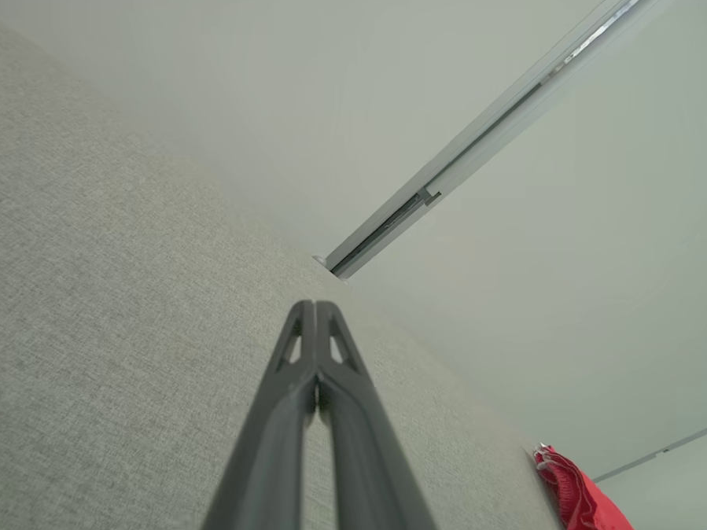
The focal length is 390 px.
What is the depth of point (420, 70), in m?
0.638
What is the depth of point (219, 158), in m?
0.731
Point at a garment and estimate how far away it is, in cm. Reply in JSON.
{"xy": [587, 506], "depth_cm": 45.3}
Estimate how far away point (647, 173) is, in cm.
69.7
